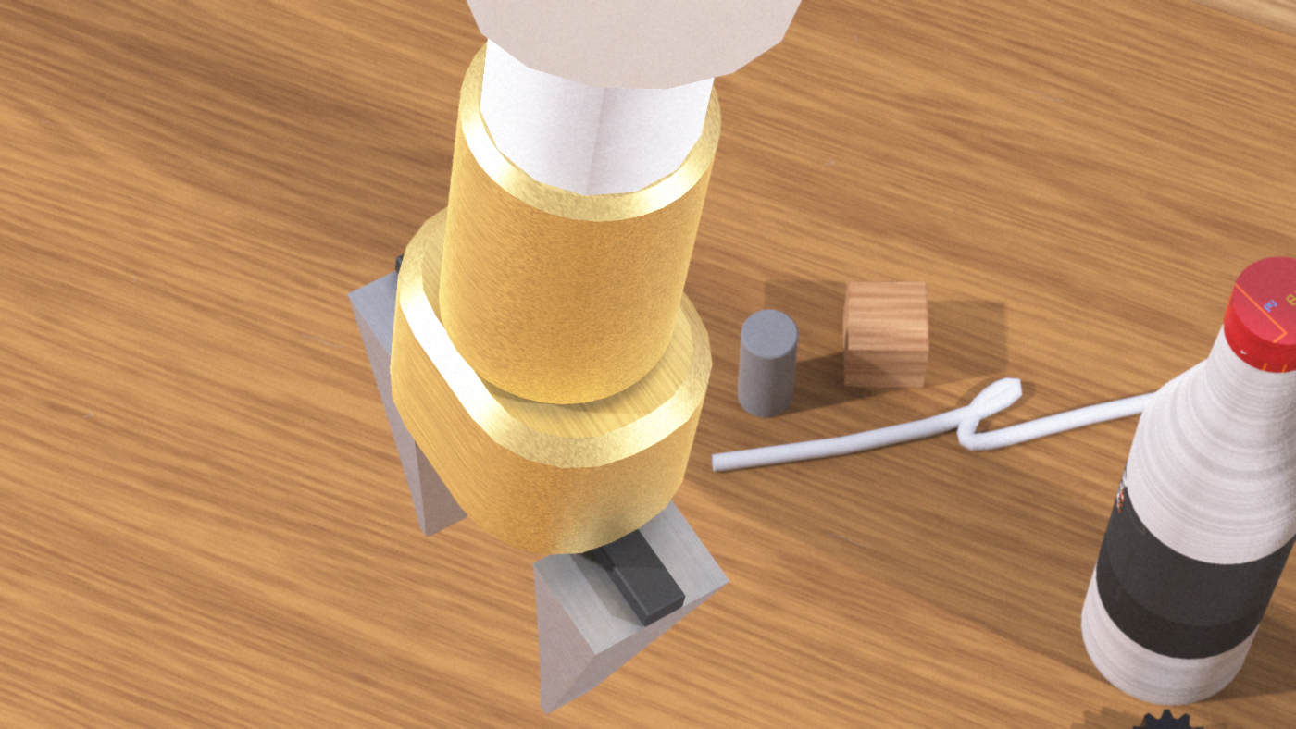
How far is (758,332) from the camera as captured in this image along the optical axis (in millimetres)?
1120

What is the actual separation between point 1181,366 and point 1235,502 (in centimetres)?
20.1

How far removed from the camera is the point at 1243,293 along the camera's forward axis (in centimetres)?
91.4

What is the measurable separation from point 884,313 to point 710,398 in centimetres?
7.3

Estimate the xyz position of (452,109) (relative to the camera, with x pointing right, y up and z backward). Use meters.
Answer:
(-0.077, 0.100, -1.222)

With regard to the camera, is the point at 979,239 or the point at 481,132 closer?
the point at 481,132

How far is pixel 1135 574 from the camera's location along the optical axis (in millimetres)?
1033

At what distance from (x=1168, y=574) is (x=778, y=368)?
0.578 ft

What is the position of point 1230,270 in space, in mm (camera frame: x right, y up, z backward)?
(222, 36, -1187)

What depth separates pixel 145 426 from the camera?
115.2 cm

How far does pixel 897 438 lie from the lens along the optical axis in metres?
1.15

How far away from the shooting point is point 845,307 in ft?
3.81

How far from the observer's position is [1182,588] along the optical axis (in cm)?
101.9

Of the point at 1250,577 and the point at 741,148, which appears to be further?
the point at 741,148

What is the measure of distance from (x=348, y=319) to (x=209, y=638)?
0.14 meters

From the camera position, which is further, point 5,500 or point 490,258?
point 5,500

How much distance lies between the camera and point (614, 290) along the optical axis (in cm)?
57.1

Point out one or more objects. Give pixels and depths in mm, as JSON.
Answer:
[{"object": "cube", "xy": [885, 334], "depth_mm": 1139}, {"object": "bottle", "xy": [1203, 508], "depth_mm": 976}]
